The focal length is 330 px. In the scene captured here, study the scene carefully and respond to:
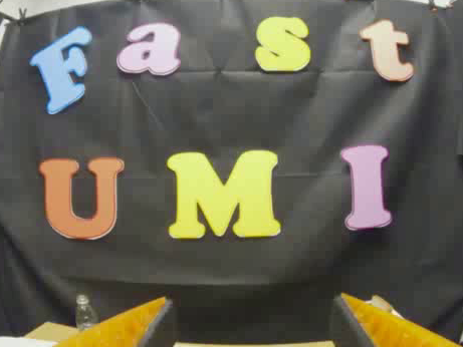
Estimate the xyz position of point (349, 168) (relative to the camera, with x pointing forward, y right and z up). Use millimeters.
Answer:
(1001, 380, 21)

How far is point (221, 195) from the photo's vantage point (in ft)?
3.321

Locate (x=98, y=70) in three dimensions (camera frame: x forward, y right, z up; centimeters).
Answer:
(105.0, -48.2, 42.1)

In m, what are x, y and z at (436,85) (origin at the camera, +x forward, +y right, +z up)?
(1.046, 0.799, 0.397)

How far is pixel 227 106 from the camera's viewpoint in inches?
41.56

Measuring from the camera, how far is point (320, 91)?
41.65 inches

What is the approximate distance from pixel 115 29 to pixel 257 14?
1.803 feet

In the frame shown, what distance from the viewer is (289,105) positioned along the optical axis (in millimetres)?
1054

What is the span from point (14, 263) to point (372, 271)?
1.238 metres

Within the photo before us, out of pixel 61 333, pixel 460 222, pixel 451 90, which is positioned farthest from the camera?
pixel 451 90

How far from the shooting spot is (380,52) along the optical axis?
3.534ft

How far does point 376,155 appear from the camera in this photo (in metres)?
1.001

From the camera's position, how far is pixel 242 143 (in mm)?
1039

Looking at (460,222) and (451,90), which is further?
(451,90)

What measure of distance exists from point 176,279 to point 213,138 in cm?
52.3

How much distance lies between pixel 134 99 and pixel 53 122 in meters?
0.308

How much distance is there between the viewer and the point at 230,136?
1042mm

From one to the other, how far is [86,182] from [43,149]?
0.214m

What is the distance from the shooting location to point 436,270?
0.911 meters

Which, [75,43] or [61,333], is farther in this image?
[75,43]

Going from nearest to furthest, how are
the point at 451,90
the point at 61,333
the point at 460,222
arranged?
the point at 61,333 → the point at 460,222 → the point at 451,90

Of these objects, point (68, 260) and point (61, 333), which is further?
point (68, 260)

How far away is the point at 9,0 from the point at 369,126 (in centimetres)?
192.1
